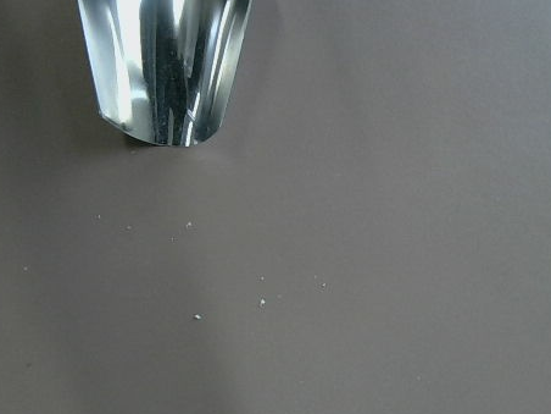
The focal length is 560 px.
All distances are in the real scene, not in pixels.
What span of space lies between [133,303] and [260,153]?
11.9 cm

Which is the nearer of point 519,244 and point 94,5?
point 94,5

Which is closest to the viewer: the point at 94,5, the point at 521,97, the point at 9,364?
the point at 94,5

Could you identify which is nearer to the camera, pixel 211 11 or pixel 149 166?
pixel 211 11

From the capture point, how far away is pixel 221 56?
0.31m

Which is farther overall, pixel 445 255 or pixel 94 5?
pixel 445 255

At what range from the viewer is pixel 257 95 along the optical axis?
1.101 ft

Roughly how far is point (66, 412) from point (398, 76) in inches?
11.21

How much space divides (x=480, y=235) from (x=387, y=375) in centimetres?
10.2

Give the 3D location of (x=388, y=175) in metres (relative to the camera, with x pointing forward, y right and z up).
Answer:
(0.334, 0.067, 0.019)

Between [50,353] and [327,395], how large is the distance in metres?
0.17

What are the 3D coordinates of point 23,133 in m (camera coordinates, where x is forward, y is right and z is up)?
(0.343, -0.151, 0.044)

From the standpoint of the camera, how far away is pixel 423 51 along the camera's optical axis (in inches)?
12.98

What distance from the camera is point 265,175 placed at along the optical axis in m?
0.34

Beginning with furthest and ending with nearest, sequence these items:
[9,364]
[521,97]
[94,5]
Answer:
1. [9,364]
2. [521,97]
3. [94,5]

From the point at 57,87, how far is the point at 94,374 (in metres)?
0.17

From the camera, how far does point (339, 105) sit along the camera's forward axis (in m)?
0.33

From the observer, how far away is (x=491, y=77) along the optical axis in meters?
0.33

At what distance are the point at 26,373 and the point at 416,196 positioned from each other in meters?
0.26

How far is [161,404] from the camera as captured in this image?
34.8 cm

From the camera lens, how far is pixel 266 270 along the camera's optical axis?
0.34m

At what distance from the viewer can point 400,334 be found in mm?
339

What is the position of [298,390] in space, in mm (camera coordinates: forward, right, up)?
(343, 14, -110)
